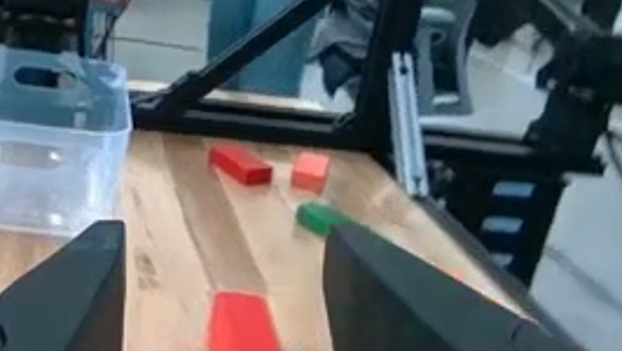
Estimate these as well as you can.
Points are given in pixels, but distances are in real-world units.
Determine the distance from the point at <415, 136> to the point at <330, 207>.
Answer: Around 0.148m.
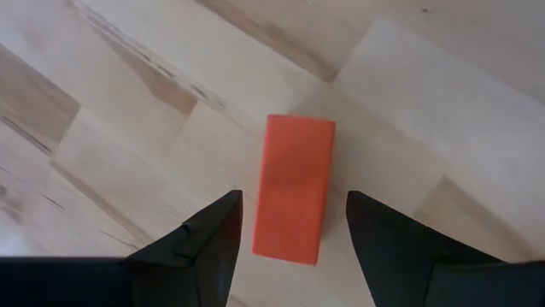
Determine the distance from the point at <136, 99> to the point at <334, 22>.
Answer: Around 0.116m.
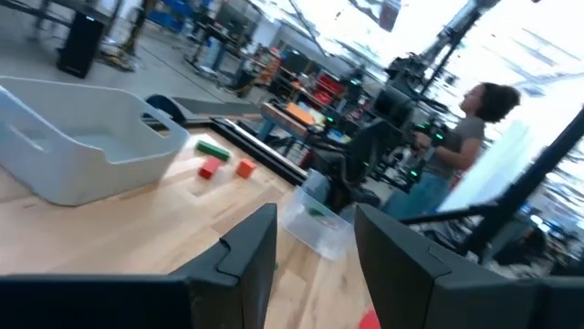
Determine the distance from the point at <81, 173> to the point at <20, 122>.
Answer: Around 0.073m.
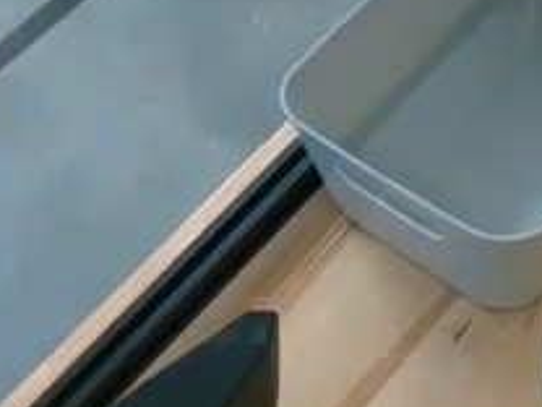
Determine the distance from the point at <56, 202> to the point at <121, 126>.
Answer: Around 0.200m.
